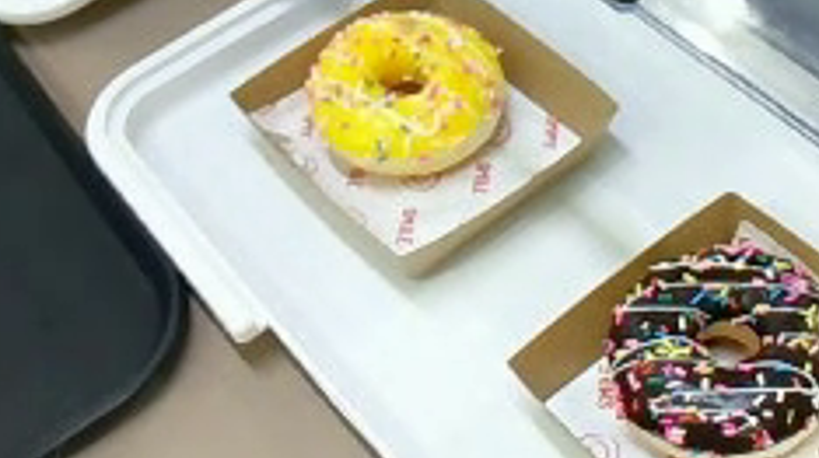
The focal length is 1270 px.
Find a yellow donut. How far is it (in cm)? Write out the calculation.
Position in the image: (411, 89)
Opposite edges: (316, 123), (499, 62)
Size in pixels = √((499 − 316)² + (123 − 62)²) = 193 px
Physical size ≈ 9.1 cm
Depth = focal length × physical size ÷ size in pixels = 1270 × 9.1 ÷ 193 = 59.9 cm
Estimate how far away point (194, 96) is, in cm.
64.3
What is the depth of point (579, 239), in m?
0.568
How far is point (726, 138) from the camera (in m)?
0.595
